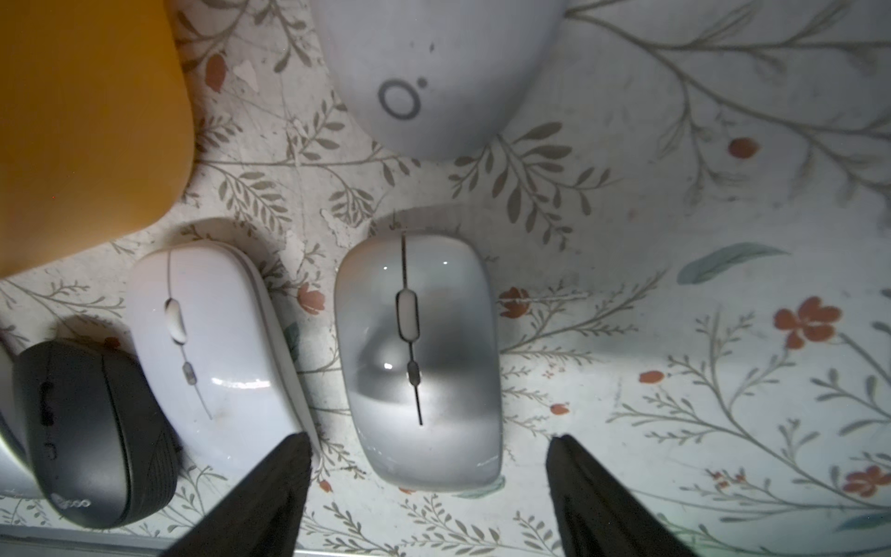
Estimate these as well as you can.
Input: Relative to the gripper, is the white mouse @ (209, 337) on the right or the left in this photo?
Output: Left.
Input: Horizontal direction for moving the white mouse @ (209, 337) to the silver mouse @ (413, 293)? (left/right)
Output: Right.
